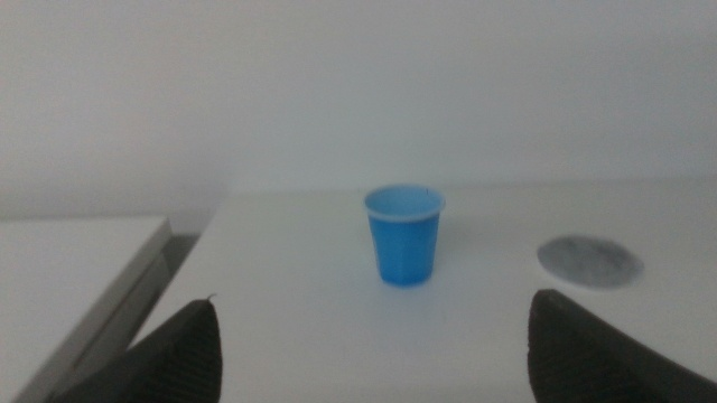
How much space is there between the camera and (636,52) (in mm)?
571

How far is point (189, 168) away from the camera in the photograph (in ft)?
2.135

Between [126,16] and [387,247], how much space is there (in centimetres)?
39.9

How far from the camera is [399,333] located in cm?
39.1

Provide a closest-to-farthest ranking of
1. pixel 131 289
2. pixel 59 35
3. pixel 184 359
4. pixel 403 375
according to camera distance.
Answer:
1. pixel 184 359
2. pixel 403 375
3. pixel 131 289
4. pixel 59 35

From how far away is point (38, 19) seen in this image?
0.568 meters

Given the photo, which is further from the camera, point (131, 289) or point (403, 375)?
point (131, 289)

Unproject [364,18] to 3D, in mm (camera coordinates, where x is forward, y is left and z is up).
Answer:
(560, -1, 205)

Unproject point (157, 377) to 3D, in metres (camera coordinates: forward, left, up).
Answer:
(0.086, 0.035, -0.030)

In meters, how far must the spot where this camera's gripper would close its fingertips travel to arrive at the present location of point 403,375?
0.250

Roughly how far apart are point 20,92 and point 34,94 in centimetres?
1.6

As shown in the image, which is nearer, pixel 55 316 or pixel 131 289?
pixel 55 316

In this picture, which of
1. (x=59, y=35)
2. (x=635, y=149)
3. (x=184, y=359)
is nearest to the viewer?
(x=184, y=359)

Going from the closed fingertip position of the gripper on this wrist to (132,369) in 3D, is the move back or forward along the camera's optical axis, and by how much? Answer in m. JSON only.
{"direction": "back", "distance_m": 0.034}

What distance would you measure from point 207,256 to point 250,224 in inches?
2.86

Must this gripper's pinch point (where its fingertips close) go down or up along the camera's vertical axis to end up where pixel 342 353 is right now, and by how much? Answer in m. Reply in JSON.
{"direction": "down", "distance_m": 0.081}

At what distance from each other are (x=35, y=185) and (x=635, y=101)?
758 millimetres

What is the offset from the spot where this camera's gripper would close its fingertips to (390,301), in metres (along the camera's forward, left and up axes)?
(0.308, -0.019, -0.054)

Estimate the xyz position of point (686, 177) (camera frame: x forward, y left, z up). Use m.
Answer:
(0.610, -0.386, 0.032)

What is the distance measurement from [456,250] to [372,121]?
20.4cm

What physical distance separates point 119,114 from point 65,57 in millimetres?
83

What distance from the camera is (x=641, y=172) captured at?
0.628m

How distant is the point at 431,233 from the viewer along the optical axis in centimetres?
42.8

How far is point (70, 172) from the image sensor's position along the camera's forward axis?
65.8 centimetres

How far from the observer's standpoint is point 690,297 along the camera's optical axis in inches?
16.10

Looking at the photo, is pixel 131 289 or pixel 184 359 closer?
pixel 184 359

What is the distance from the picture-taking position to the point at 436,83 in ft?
1.937
